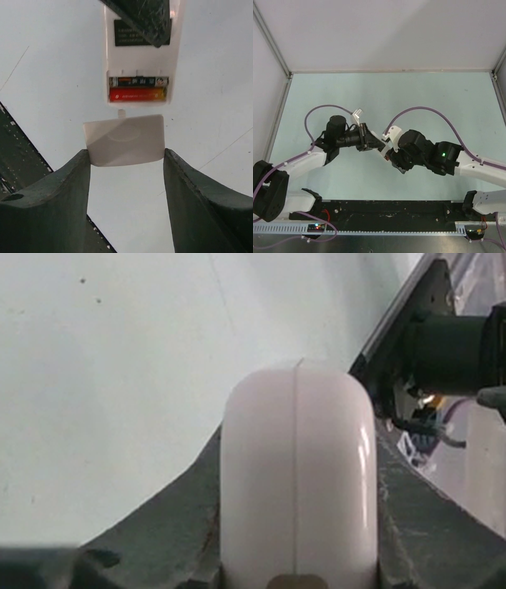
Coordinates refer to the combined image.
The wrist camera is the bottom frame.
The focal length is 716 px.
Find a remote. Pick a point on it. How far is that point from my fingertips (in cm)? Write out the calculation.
Where the fingertips would meet: pixel (308, 426), depth: about 14.9 cm
Remote: pixel (301, 419), depth: about 7.8 cm
Ahead = object depth - fingertip depth = 7.8 - 14.9 = -7.1 cm
Right of the fingertips: about 0.0 cm
Down from the fingertips: about -1.0 cm
Total distance = sqrt(ahead^2 + right^2 + down^2) = sqrt((-7.1)^2 + 0.0^2 + (-1.0)^2) = 7.2 cm
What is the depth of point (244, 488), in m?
0.077
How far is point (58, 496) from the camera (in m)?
0.264
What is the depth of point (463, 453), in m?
0.704
